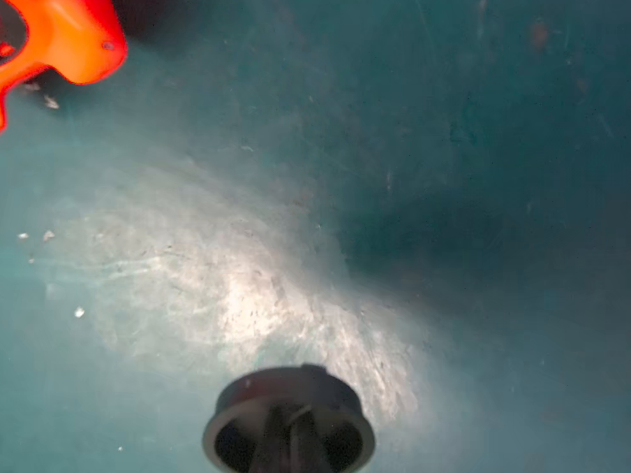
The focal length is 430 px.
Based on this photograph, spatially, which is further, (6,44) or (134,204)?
(134,204)

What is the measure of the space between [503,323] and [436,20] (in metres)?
0.099

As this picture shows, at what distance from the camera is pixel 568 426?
6.44 inches

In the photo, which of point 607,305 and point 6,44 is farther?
point 607,305

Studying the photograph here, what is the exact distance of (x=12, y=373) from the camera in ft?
0.583

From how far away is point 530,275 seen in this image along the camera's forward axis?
0.509 ft

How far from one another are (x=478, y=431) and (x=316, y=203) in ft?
0.316

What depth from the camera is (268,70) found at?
149mm

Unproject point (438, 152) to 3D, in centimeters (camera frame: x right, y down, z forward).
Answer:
(4.2, -2.8, 15.0)

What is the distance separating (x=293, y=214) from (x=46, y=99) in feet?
0.348

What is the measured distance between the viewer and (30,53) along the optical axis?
0.345 feet

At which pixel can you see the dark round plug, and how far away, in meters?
(237,410), 0.095 meters

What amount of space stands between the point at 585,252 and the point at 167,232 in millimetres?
147

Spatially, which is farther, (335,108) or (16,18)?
(335,108)

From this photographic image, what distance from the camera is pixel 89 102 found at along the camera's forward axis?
155 mm

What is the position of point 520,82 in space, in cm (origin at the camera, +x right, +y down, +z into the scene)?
(6.7, -4.8, 14.4)

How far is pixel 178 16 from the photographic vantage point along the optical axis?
147 mm

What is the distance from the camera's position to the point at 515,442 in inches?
6.53
